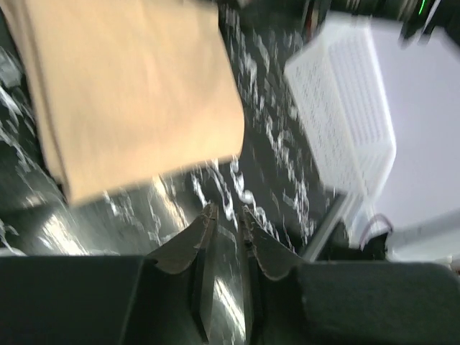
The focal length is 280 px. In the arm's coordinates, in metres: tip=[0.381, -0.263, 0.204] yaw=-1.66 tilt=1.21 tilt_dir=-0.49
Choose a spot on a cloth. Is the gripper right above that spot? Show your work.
Cloth: at (136, 100)
Going straight down, the gripper lands at: (95, 215)
Error right in the image ~ 0.019 m
Error up in the image ~ 0.119 m
Image right, in the arm's axes = (cos(yaw), sin(yaw)) = (cos(-1.66), sin(-1.66)) = (-0.089, -0.996)
Image up, in the arm's axes = (-sin(yaw), cos(yaw)) = (0.996, -0.089)
Move = error right * image right + error up * image up = 0.019 * (-0.089, -0.996) + 0.119 * (0.996, -0.089) = (0.117, -0.030) m
Goal = tip + move = (0.381, -0.263) + (0.117, -0.030) = (0.498, -0.293) m
Distance to move = sqrt(0.117**2 + (-0.030)**2) = 0.121 m
Lined up (within 0.02 m)? 0.121 >= 0.02, so no
